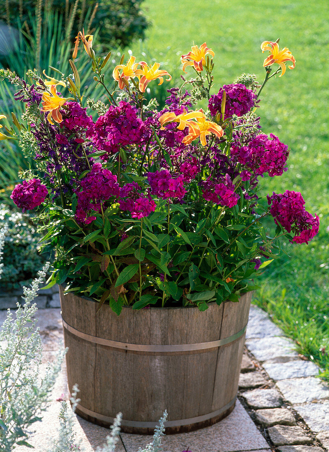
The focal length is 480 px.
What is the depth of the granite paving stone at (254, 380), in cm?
258.8
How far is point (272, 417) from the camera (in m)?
2.291
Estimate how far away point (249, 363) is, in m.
2.719
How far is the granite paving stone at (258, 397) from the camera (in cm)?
243.6
